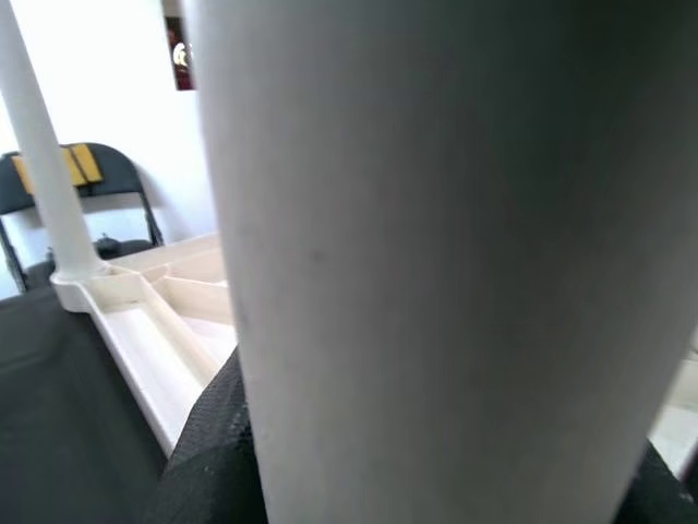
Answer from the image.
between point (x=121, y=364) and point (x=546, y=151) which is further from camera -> Point (x=121, y=364)
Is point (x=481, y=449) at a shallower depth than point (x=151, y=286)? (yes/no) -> Yes
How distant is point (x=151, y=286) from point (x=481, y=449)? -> 46 centimetres
